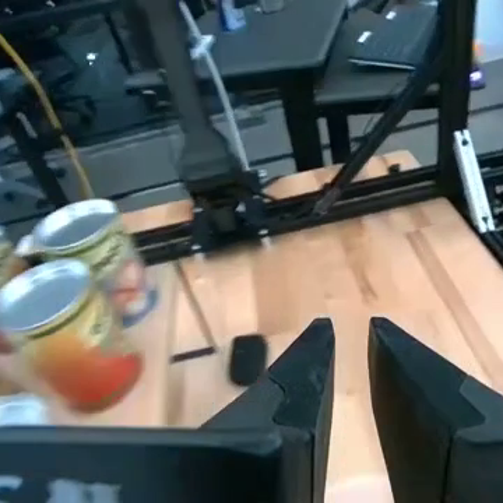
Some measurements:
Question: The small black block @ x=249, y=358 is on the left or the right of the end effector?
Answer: Left

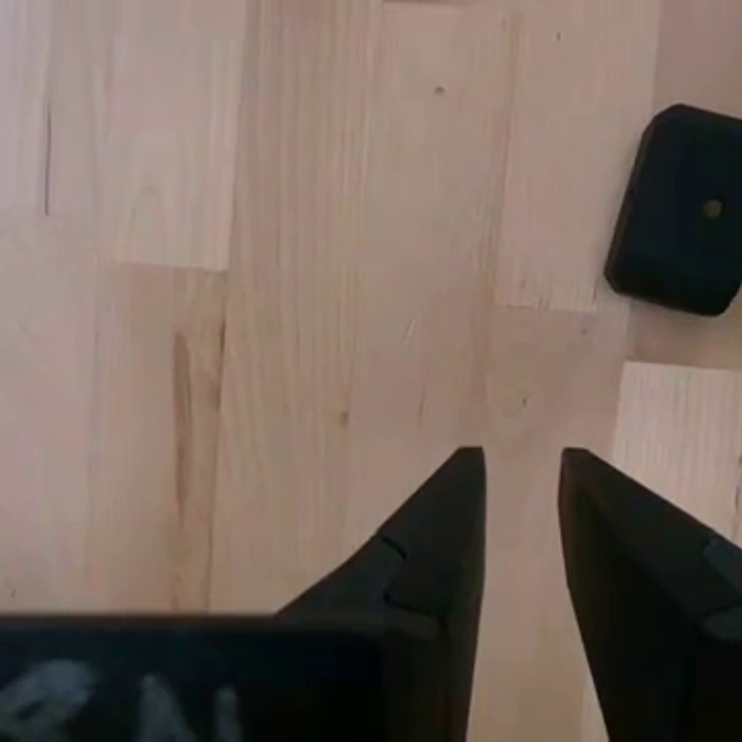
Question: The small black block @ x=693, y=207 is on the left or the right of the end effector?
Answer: Right

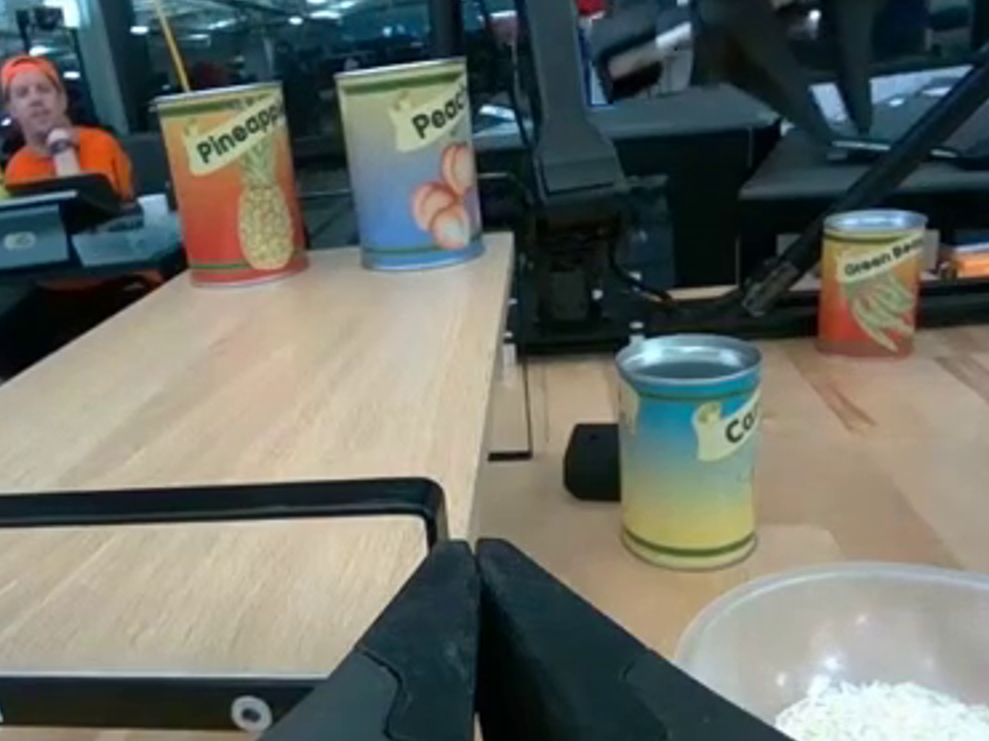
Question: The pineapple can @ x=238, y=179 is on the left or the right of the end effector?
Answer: Left

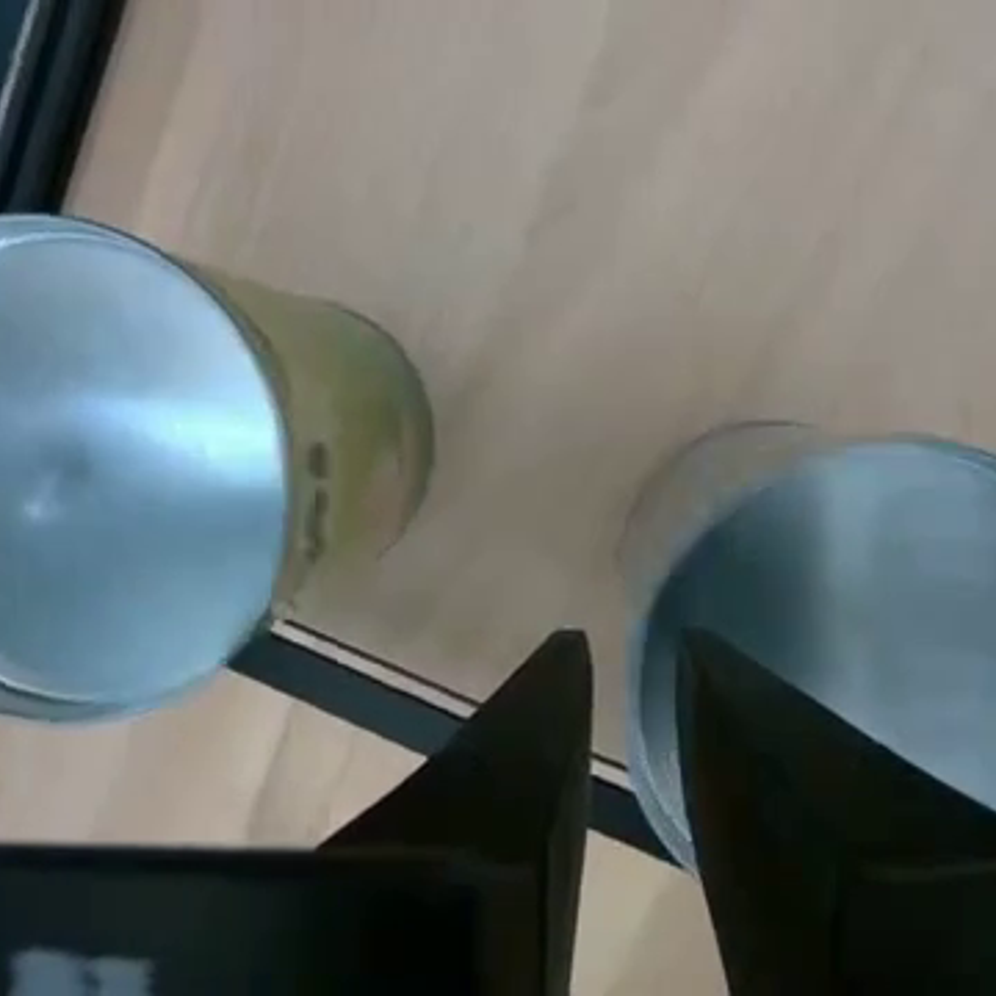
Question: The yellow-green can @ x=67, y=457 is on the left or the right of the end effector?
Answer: Left

